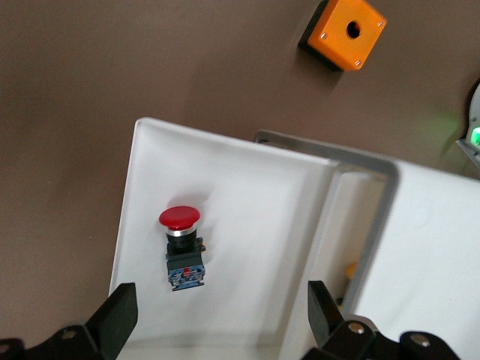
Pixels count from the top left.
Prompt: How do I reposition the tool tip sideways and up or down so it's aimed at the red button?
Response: To face the red button head-on, the hand should translate 0.046 m left and 0.013 m up.

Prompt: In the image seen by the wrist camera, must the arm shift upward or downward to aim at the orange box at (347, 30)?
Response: As shown by the wrist cam, the gripper reaches the orange box in aim by moving up.

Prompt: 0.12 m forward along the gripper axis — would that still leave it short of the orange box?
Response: Yes.

